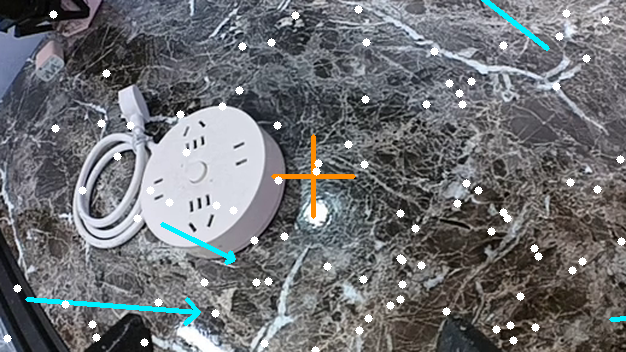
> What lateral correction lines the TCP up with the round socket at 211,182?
left 5.2 cm
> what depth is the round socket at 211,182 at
25.3 cm
